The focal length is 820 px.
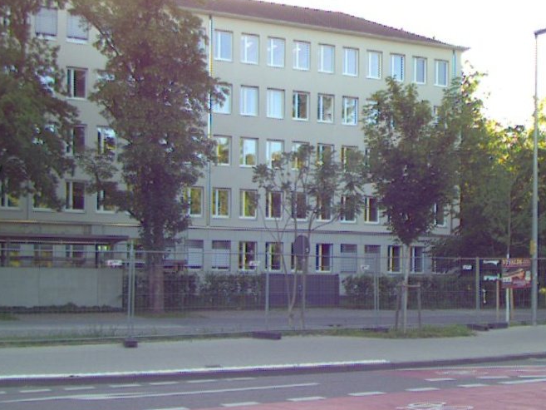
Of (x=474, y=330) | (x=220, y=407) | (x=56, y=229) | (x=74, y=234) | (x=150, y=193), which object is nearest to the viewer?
(x=220, y=407)

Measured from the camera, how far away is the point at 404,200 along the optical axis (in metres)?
21.0

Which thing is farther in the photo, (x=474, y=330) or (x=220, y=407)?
(x=474, y=330)

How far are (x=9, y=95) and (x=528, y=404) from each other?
85.9ft

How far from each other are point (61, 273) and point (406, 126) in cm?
2286

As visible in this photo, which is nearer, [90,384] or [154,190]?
[90,384]

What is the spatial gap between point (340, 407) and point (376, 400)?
0.84 metres

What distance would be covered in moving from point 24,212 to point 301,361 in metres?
36.2

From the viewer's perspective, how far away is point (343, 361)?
15078 mm

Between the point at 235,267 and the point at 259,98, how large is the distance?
10.6 metres

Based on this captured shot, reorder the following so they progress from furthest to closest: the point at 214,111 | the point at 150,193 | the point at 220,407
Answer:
1. the point at 214,111
2. the point at 150,193
3. the point at 220,407

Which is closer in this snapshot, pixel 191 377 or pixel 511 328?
pixel 191 377

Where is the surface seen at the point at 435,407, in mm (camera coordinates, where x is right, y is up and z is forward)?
(1830, -2193, 9010)

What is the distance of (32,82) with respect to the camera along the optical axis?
3767cm

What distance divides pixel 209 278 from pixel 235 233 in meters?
11.1

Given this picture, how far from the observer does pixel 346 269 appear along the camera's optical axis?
146 feet

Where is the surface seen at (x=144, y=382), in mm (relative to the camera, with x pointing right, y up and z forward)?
(-1932, -2564, 12223)

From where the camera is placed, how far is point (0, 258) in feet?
141

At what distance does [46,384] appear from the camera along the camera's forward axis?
11.8m

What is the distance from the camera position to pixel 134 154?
114ft

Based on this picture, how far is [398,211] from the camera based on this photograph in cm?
2151

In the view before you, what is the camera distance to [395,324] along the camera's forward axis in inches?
823

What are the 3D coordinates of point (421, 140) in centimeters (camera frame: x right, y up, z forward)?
(378, 156, 2078)
